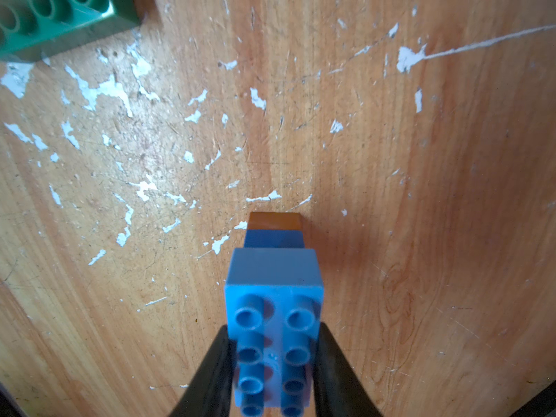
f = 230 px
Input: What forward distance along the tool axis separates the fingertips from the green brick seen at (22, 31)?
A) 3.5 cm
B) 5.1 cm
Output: B)
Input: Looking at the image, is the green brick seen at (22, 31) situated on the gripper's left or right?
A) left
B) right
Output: A)
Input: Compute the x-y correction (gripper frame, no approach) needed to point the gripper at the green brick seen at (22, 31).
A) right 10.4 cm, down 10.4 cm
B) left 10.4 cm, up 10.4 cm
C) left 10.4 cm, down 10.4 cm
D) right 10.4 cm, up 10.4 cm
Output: B)
